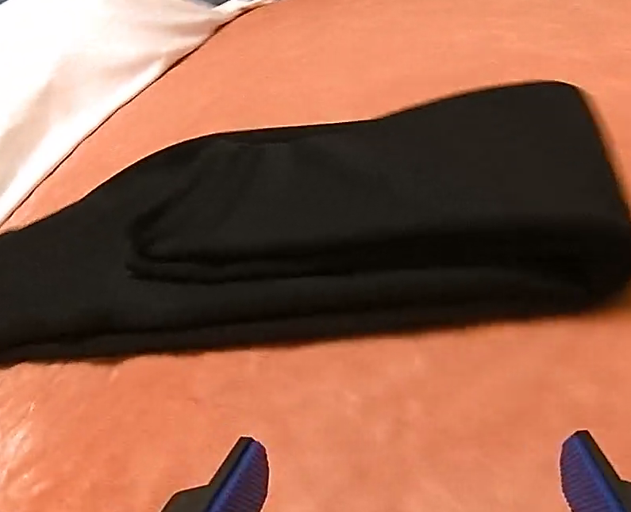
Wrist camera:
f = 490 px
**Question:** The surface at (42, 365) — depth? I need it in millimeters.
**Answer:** 294 millimeters

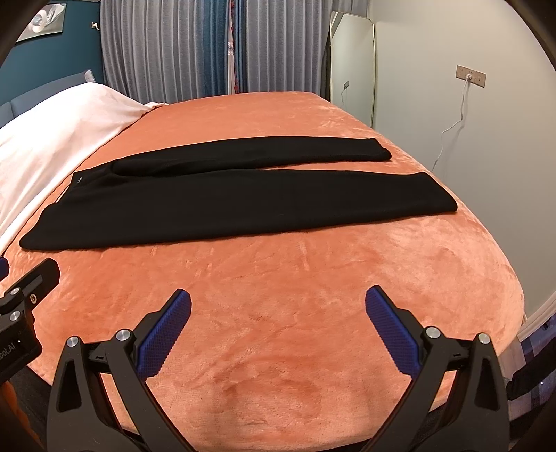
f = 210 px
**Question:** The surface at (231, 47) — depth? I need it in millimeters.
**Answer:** 1482 millimeters

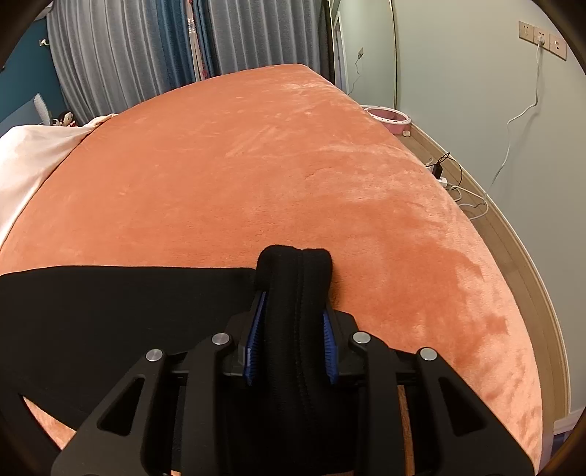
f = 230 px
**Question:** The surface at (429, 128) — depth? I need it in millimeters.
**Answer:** 1121 millimeters

